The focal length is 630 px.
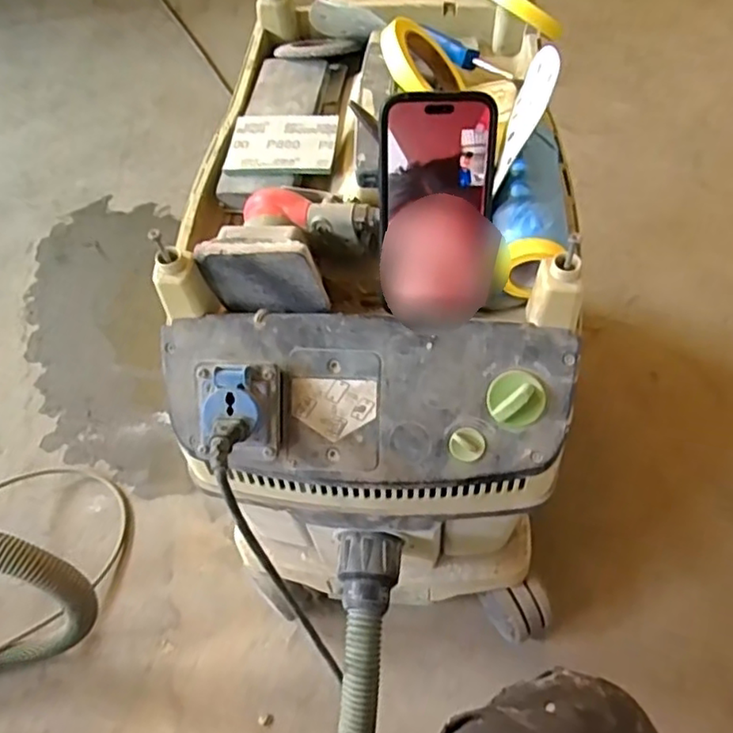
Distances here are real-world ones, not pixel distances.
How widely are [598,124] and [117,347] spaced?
1.080 metres

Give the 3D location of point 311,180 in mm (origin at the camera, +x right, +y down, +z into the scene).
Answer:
(-52, -175, 596)

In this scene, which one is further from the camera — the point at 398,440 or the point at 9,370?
the point at 9,370

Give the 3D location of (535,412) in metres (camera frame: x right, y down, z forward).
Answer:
(0.128, 0.034, 0.478)

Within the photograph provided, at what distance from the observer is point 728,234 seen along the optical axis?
1.123 meters

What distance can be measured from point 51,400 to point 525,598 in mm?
793

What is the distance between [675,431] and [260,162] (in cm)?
71.1

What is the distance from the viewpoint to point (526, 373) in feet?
1.571

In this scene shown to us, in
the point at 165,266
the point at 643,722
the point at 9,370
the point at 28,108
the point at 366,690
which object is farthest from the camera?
the point at 28,108

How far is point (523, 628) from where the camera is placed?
73.1 centimetres

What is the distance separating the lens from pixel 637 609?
80.2cm

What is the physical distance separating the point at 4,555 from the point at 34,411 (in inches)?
15.55

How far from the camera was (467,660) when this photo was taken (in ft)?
2.562

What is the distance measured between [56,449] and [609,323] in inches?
35.98

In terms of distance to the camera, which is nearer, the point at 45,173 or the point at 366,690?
the point at 366,690

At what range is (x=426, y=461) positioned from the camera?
0.495m

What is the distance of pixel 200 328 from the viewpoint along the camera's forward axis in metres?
0.510

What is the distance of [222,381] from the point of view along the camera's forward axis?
474 millimetres

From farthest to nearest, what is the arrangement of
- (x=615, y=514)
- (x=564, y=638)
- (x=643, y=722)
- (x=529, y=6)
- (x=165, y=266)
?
(x=615, y=514), (x=564, y=638), (x=529, y=6), (x=165, y=266), (x=643, y=722)

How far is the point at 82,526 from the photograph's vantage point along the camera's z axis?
923 mm

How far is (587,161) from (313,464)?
1.027 m

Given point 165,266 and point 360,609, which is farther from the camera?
point 360,609

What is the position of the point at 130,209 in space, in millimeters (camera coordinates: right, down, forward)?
(-476, -316, 1274)
